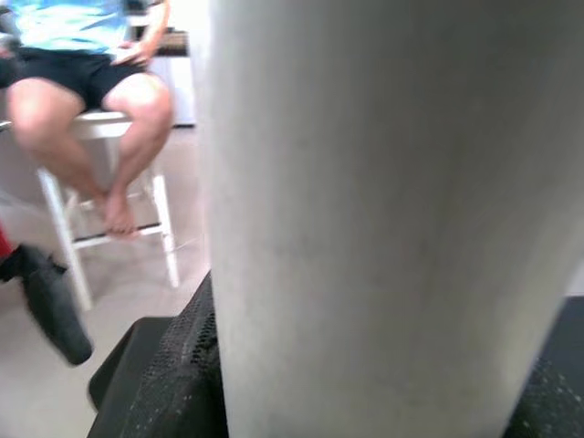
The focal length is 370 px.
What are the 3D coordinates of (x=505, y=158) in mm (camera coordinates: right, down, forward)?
(26, -7, 44)

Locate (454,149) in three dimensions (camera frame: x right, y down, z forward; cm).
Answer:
(1.9, -0.8, 4.4)

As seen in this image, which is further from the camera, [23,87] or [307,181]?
[23,87]

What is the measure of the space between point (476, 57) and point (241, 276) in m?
0.04

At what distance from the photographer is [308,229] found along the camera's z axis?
51 millimetres

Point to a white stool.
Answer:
(161, 204)

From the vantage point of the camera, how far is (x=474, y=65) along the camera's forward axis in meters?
0.04

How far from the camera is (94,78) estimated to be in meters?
1.02

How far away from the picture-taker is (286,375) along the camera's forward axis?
0.199ft

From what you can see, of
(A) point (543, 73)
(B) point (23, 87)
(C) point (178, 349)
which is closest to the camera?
(A) point (543, 73)

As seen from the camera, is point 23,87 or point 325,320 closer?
point 325,320

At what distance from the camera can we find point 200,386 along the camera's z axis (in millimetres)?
62

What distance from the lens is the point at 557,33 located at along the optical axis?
0.04 metres

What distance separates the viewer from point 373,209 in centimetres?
4.8

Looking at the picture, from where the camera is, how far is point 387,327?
53 mm

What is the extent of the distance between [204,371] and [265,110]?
1.75 inches

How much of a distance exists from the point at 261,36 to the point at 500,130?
0.101ft
